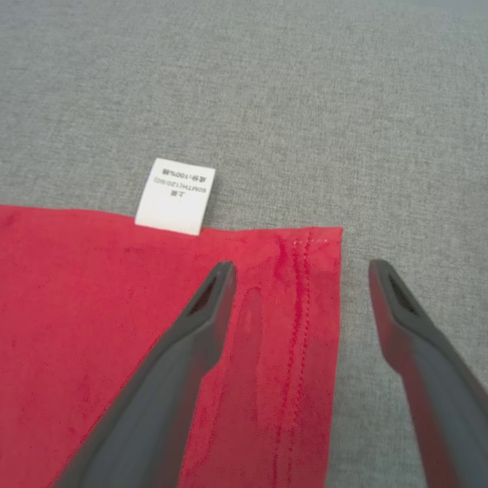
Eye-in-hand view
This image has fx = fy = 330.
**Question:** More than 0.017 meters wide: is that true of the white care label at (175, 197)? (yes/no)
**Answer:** yes

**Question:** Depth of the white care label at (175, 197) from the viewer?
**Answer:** ~14.2 centimeters

